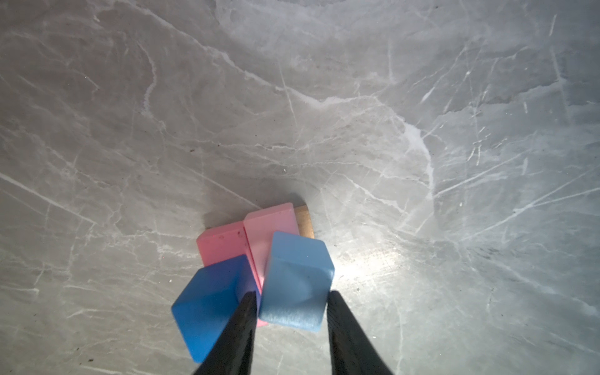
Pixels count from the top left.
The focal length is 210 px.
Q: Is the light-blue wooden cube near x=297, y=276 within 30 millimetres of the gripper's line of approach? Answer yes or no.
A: yes
